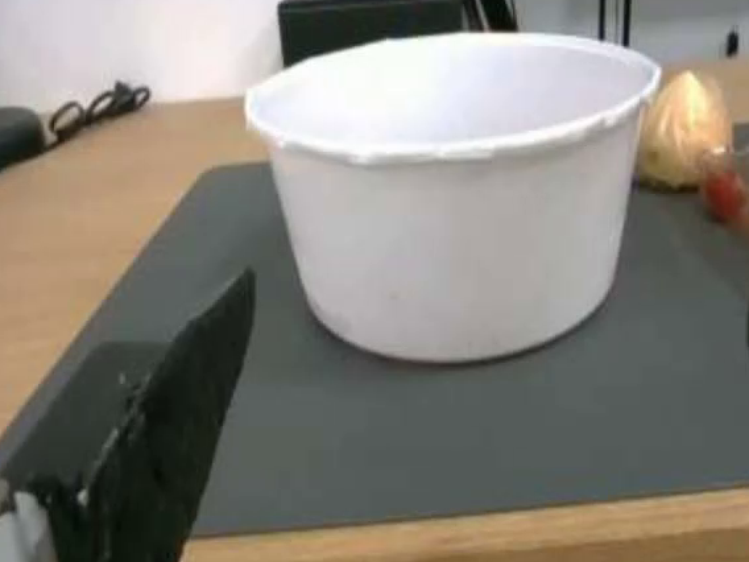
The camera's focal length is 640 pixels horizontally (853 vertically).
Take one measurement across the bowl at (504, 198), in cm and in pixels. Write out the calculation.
Actual size ≈ 18.5 cm
Edge pixels: (278, 198), (628, 198)
Size in pixels = 628 - 278 = 350 px
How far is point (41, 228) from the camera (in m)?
0.530
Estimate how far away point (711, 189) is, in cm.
44.5
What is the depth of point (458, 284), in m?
0.318
